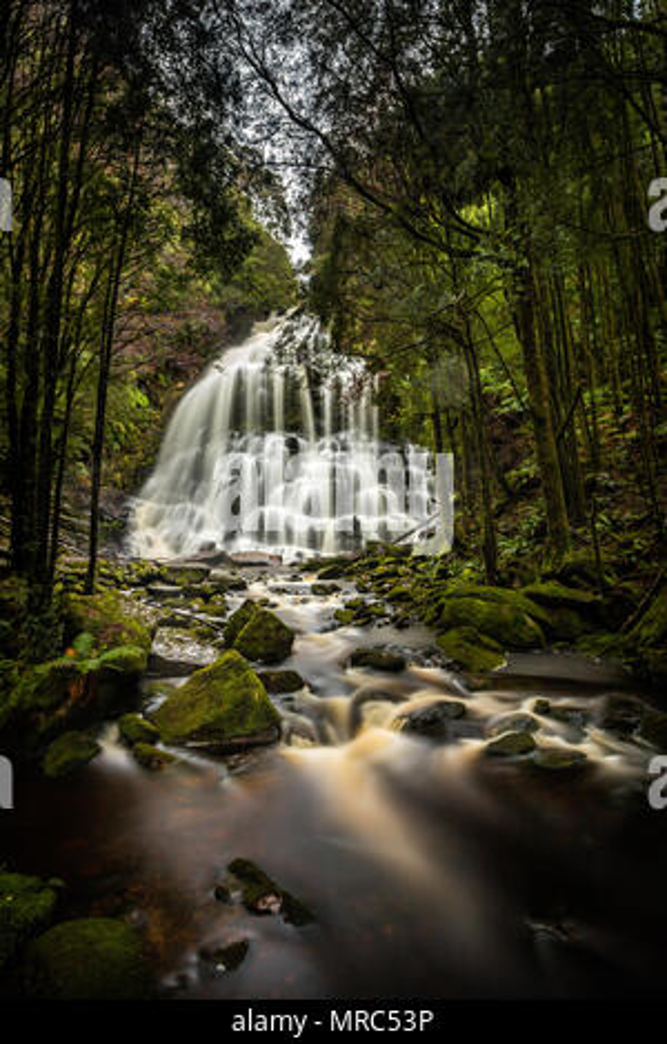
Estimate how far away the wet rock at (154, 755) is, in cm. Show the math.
Edges: (135, 744), (173, 765)
Physical size ≈ 33.4 cm
Size in the image = √((173 − 135)² + (765 − 744)²) = 43 px
Focal length ≈ 460 px
Distance from the camera = focal length × physical size / size in the image = 460 × 33.4 / 43 = 357.3 cm
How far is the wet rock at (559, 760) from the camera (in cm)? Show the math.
Edges: (532, 758), (586, 763)
Physical size ≈ 40.8 cm
Size in the image = √((586 − 532)² + (763 − 758)²) = 54 px
Distance from the camera = focal length × physical size / size in the image = 460 × 40.8 / 54 = 347.6 cm
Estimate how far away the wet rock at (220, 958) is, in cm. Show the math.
Edges: (198, 959), (249, 948)
Physical size ≈ 21.8 cm
Size in the image = √((249 − 198)² + (959 − 948)²) = 52 px
Distance from the camera = focal length × physical size / size in the image = 460 × 21.8 / 52 = 192.8 cm
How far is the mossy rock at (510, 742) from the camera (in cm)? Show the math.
Edges: (485, 748), (535, 742)
Physical size ≈ 40.1 cm
Size in the image = √((535 − 485)² + (748 − 742)²) = 50 px
Distance from the camera = focal length × physical size / size in the image = 460 × 40.1 / 50 = 368.9 cm
